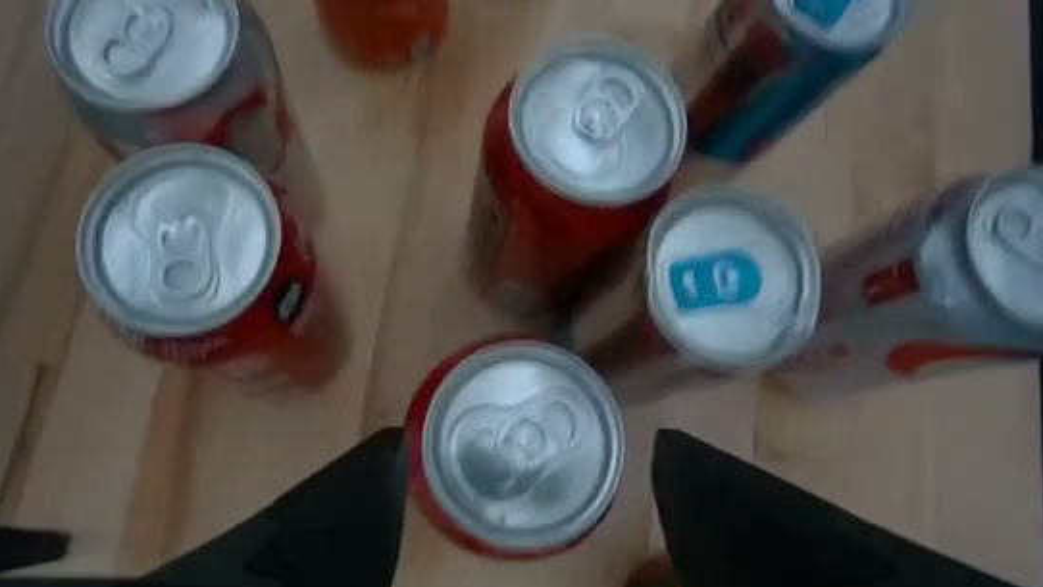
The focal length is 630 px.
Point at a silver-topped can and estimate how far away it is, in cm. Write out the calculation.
Location: (707, 318)
Edges: (643, 256), (776, 363)
Apparent span = sqrt((776 - 643)**2 + (363 - 256)**2) = 171 px
Real span ~ 4.6 cm
Depth = focal length * real span / apparent span = 630 * 4.6 / 171 = 16.9 cm
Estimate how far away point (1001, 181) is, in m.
0.200
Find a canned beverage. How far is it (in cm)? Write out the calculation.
Location: (514, 424)
Edges: (514, 337), (514, 557)
Apparent span = 557 - 337 = 220 px
Real span ~ 5.8 cm
Depth = focal length * real span / apparent span = 630 * 5.8 / 220 = 16.6 cm
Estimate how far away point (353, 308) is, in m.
0.292
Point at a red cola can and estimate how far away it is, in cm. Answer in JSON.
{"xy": [168, 66], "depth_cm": 17.9}
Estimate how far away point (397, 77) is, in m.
0.317
